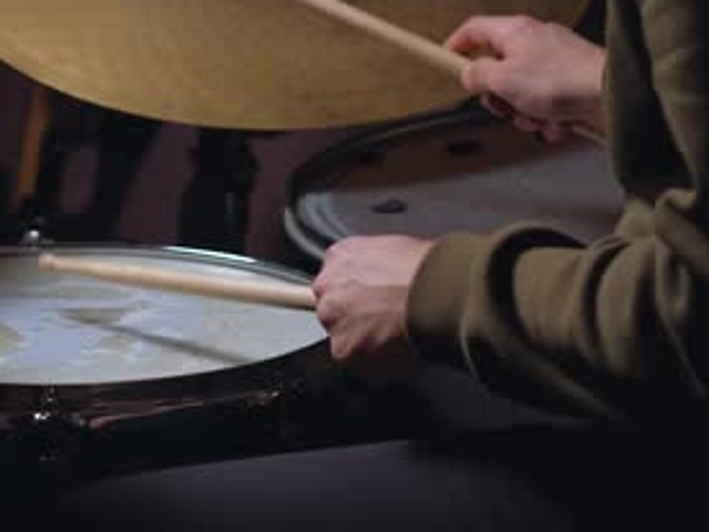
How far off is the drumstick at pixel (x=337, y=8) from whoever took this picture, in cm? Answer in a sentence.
Along the camera's viewing axis, the drumstick at pixel (x=337, y=8) is 185.5 cm out.

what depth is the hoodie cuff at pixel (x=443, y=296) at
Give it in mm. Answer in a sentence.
Seen from the camera, the hoodie cuff at pixel (x=443, y=296) lies at a depth of 1344 mm.

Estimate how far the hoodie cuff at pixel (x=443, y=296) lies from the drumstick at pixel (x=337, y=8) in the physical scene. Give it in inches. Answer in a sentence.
The drumstick at pixel (x=337, y=8) and the hoodie cuff at pixel (x=443, y=296) sit about 21.2 in from each other.

